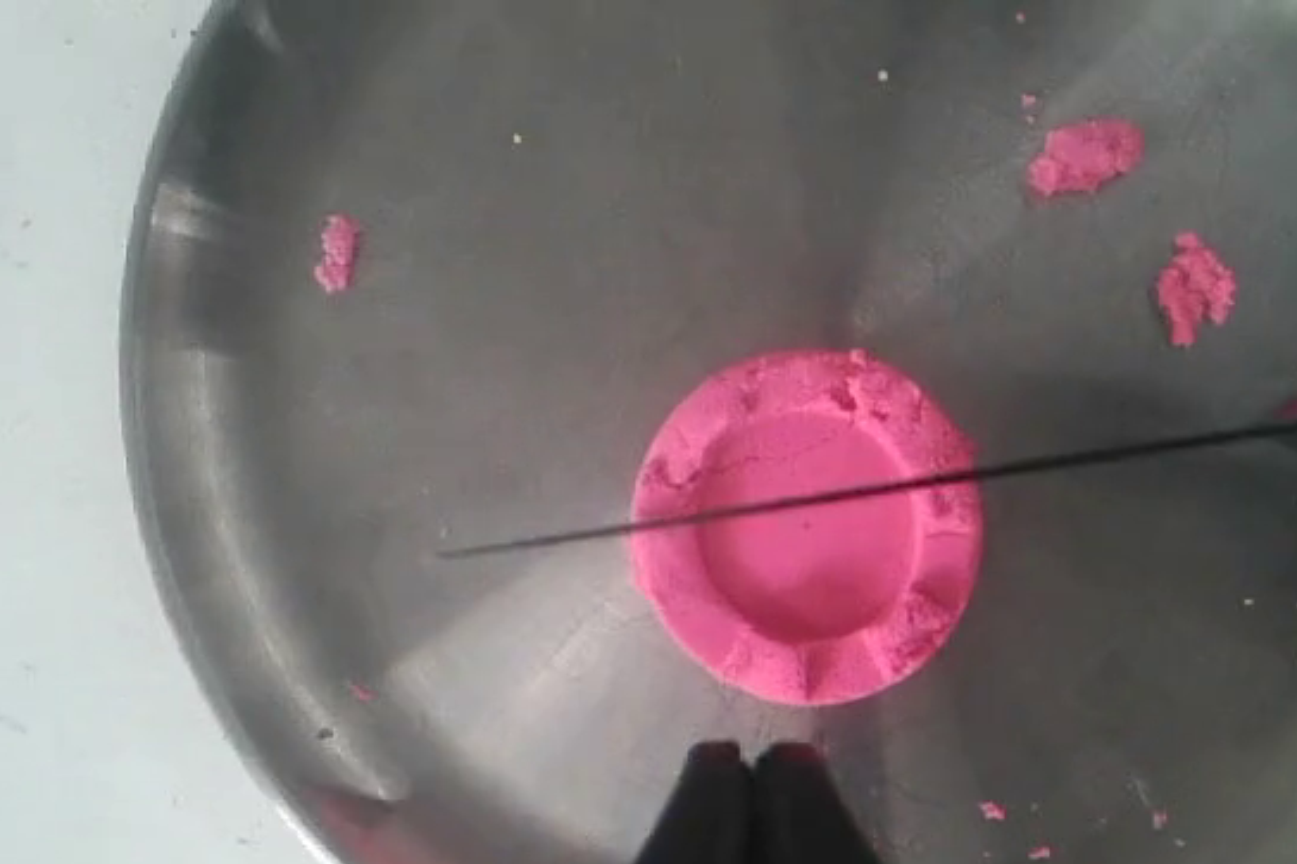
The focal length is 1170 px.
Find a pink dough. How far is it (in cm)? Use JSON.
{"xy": [807, 524], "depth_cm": 20.4}
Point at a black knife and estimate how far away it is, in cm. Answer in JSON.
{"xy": [931, 474], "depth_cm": 20.0}
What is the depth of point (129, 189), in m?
0.236
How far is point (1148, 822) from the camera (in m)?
0.219
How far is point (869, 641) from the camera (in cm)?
19.8
